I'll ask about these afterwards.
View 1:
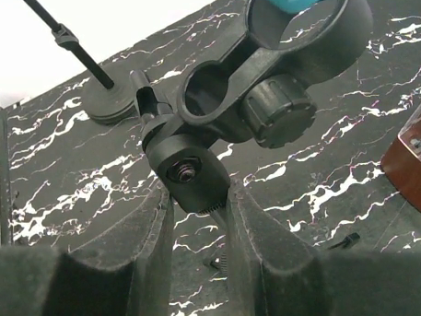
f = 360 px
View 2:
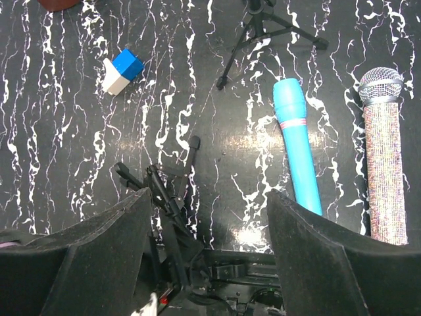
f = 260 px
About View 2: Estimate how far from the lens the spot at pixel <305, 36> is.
378 millimetres
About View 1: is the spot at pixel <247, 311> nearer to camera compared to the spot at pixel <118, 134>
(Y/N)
Y
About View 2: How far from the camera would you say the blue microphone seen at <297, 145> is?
367 millimetres
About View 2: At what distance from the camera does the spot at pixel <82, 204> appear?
490 millimetres
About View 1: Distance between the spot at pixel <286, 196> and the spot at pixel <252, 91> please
347 millimetres
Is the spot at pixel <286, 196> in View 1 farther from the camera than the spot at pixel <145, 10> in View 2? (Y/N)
N
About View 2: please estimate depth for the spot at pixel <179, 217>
395 millimetres
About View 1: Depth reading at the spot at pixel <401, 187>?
380 millimetres
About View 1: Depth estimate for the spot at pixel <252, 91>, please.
89 millimetres
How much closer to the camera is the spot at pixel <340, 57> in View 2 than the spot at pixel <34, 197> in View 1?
138 millimetres
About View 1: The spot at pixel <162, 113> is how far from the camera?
115 millimetres
